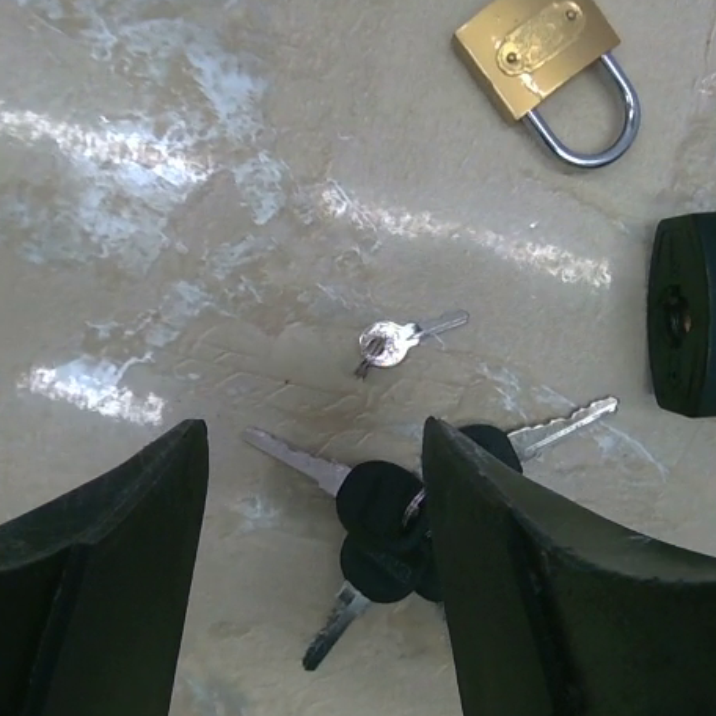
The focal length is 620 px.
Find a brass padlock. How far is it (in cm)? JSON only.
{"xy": [545, 29], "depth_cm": 17.2}
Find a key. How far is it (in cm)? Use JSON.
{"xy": [385, 343], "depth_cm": 19.5}
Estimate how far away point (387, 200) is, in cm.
19.1
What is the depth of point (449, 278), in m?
0.192
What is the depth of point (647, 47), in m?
0.183
